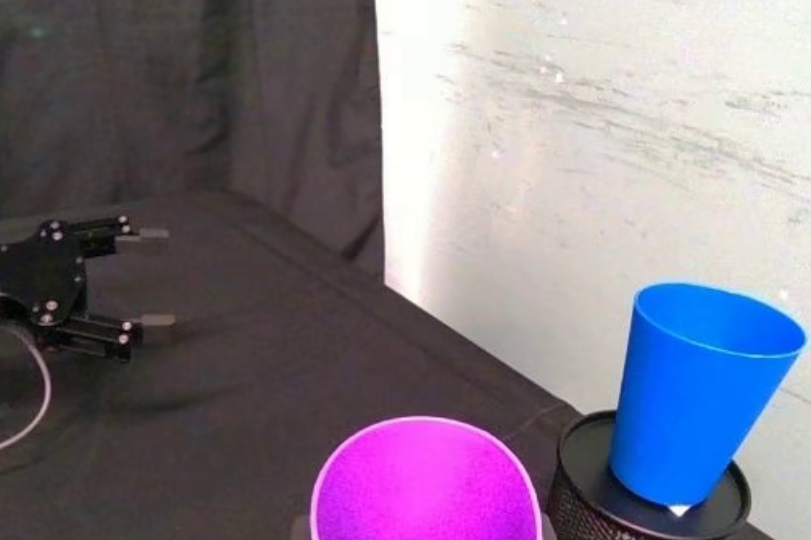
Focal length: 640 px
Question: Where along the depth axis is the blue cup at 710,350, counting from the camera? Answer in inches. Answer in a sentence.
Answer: Looking through the camera, the blue cup at 710,350 is about 9.0 in away.

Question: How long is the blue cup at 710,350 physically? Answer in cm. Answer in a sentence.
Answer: Measured along its longest side, the blue cup at 710,350 is about 9.6 cm.

